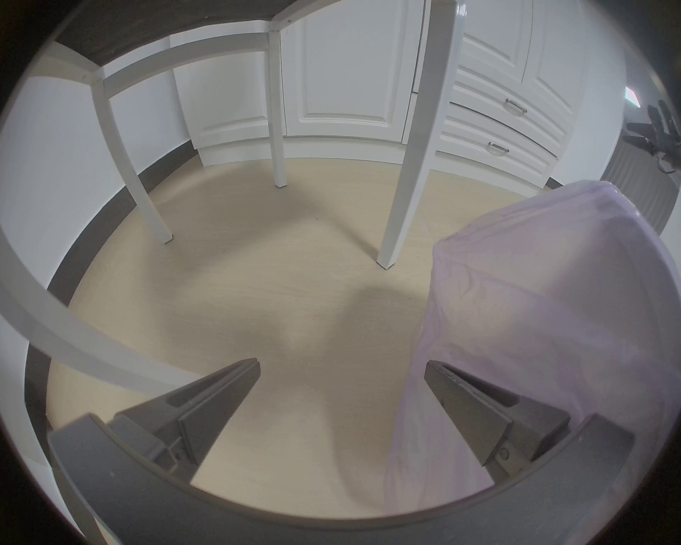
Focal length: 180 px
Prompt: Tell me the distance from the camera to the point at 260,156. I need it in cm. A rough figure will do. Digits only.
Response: 60

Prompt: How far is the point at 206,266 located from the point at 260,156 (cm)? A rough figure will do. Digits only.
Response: 53

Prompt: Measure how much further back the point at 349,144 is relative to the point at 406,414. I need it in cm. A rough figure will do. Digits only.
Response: 39

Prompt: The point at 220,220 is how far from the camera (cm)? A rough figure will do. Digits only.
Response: 38

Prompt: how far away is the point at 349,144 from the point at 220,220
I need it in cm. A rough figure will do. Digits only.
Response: 50

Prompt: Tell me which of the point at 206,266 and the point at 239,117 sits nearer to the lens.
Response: point at 206,266

